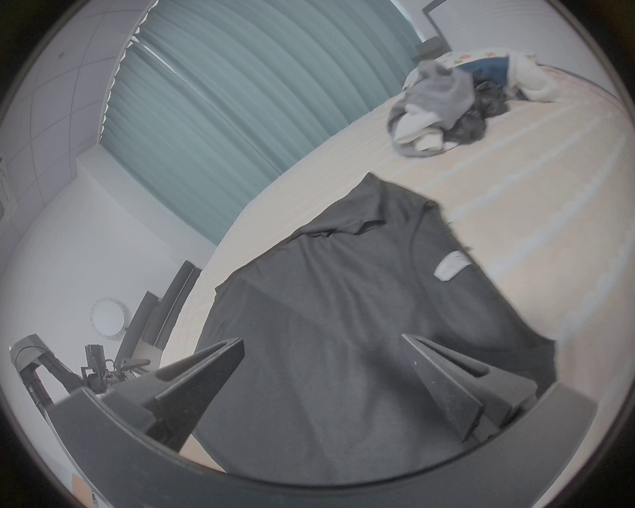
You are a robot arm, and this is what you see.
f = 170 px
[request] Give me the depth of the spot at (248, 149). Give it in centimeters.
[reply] 142.4 cm
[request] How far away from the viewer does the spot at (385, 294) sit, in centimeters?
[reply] 16.5 cm
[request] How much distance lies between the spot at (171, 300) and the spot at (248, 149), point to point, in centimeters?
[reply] 197.1 cm
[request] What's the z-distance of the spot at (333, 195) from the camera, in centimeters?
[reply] 38.9 cm
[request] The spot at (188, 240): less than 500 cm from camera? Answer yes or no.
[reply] yes
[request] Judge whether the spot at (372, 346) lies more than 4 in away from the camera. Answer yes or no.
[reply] yes
